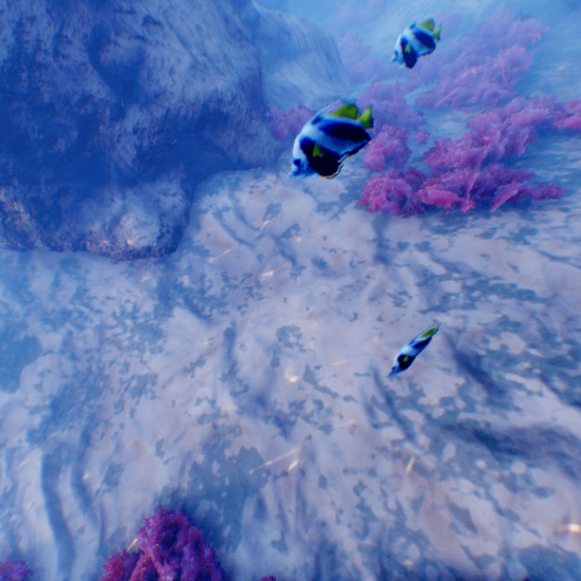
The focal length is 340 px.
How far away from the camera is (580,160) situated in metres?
5.74

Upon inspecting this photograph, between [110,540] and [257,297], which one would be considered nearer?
[110,540]

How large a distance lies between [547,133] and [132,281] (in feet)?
28.8

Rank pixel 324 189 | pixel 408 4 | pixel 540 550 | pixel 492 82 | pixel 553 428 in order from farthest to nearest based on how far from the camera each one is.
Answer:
pixel 408 4, pixel 492 82, pixel 324 189, pixel 553 428, pixel 540 550

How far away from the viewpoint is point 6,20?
5.15m

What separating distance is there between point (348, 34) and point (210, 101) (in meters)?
13.0

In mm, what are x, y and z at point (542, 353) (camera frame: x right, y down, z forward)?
(2664, 676, 3660)

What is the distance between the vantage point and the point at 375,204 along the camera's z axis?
581cm

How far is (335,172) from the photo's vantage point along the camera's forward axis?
2.36 m

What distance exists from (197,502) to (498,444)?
339 cm

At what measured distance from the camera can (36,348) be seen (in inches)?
253

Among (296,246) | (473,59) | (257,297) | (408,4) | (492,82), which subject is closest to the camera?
(257,297)

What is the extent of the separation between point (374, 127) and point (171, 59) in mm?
4420

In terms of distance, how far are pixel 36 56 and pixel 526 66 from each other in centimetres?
1030

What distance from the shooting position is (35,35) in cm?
538

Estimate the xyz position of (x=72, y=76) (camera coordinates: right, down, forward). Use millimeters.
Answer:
(-3742, -3646, 5810)

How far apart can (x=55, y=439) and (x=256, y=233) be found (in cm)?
498

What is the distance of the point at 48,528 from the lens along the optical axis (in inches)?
175

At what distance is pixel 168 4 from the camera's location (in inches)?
248

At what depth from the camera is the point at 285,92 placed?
9.36 meters

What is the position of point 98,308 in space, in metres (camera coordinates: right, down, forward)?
(-3.90, 0.39, 6.71)

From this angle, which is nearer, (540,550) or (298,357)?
(540,550)

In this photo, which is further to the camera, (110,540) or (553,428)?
(110,540)
